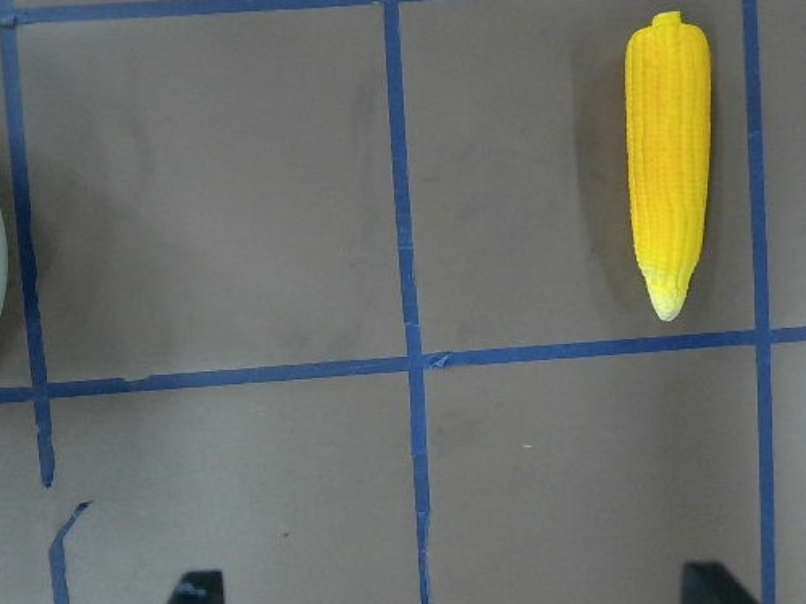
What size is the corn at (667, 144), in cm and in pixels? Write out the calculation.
True size ≈ 18.7 cm
Edge pixels: (667, 13), (667, 320)
Size in the image = 320 - 13 = 307 px
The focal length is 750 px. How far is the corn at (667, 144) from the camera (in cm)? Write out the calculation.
Distance from the camera = focal length × true size / size in the image = 750 × 18.7 / 307 = 45.7 cm
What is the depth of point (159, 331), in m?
0.49
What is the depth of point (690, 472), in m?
0.51
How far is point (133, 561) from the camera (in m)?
0.50
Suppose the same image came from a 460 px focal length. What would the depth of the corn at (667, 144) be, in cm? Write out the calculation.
Distance from the camera = focal length × true size / size in the image = 460 × 18.7 / 307 = 28.0 cm
